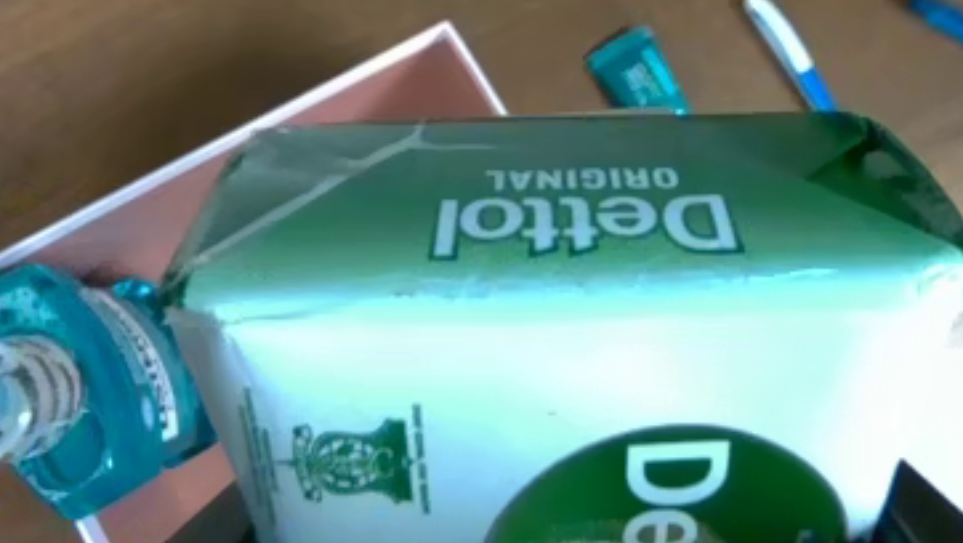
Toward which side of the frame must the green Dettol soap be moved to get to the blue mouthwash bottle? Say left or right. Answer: left
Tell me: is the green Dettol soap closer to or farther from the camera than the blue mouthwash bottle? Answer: closer
